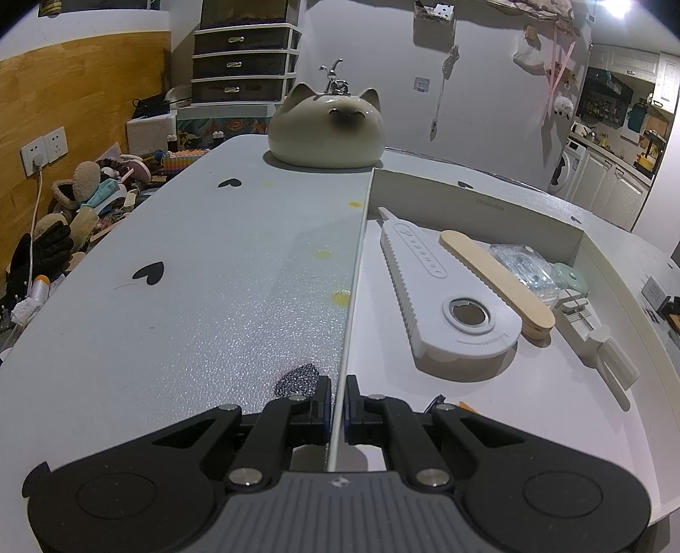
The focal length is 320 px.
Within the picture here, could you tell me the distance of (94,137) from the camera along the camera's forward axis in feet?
2.200

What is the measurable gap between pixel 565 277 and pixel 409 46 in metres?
1.088

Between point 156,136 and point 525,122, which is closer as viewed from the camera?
point 156,136

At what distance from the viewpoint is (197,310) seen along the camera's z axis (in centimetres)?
20.3

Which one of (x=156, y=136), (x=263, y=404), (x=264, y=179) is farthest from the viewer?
(x=156, y=136)

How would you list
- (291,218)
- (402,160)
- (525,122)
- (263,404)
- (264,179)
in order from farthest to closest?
(525,122) > (402,160) > (264,179) > (291,218) > (263,404)

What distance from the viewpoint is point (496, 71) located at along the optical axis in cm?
83.8

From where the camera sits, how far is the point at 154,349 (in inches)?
6.86

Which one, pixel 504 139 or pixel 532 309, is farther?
pixel 504 139

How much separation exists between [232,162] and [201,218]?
0.177 metres

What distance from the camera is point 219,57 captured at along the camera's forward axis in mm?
733

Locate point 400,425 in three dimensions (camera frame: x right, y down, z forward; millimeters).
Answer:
(17, 32, 82)

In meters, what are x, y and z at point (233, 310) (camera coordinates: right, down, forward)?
(-0.072, 0.000, 0.207)

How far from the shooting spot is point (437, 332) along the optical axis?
0.621 ft

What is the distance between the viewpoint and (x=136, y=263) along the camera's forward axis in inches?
9.16

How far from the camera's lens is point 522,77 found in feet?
2.699

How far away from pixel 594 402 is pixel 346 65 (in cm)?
124.3

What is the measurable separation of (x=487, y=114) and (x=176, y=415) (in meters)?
1.345

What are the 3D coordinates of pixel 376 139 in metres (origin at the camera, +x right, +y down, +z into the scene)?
(0.053, -0.244, 0.406)

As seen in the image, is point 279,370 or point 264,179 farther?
point 264,179

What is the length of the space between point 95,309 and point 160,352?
8.1 cm

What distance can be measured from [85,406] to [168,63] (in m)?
1.427

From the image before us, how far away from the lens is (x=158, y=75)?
85.1 cm
